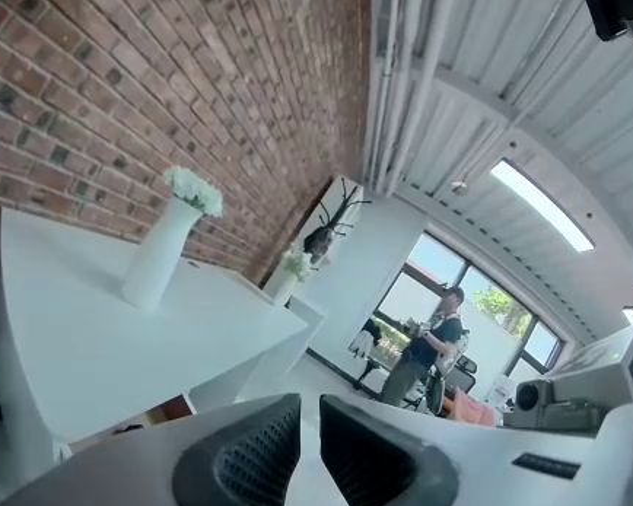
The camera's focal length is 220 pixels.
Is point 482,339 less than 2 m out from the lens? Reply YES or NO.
NO

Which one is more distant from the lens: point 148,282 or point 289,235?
point 289,235

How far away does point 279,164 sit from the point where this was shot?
1.27 m

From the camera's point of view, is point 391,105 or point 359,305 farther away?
point 359,305

